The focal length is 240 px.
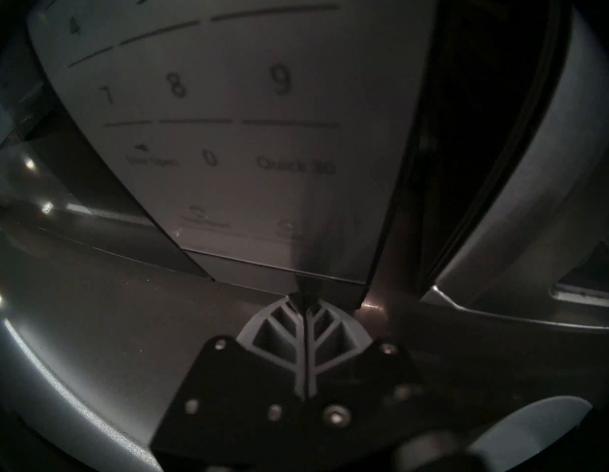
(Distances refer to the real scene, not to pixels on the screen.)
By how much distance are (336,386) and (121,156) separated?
0.09m

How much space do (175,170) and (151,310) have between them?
0.441ft

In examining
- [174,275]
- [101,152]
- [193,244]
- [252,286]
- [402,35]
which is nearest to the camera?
[402,35]

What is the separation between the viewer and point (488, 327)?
127 mm

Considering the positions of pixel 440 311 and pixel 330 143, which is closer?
pixel 330 143

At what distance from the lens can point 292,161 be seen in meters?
0.05

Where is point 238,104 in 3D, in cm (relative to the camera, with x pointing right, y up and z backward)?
(-1.2, 2.3, -4.0)

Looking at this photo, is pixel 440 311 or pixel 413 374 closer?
pixel 413 374

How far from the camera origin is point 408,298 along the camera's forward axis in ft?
0.47

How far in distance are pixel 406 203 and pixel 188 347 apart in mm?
182

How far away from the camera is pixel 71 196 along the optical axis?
0.323ft

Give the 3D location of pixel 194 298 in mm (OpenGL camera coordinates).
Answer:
(-73, -42, -154)

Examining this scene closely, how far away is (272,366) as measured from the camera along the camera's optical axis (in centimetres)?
6.7

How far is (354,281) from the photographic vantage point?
9.0 centimetres

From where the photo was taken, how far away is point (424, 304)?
0.14 metres

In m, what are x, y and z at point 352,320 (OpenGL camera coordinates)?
(0.019, -0.033, -0.093)

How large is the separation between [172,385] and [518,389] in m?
0.20

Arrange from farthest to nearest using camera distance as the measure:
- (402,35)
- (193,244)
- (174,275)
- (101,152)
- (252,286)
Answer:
(174,275), (252,286), (193,244), (101,152), (402,35)

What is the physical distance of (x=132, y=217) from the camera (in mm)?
96

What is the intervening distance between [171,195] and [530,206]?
0.10 meters

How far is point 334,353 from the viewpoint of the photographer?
0.09 metres

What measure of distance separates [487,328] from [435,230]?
0.254 feet

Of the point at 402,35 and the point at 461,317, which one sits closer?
the point at 402,35
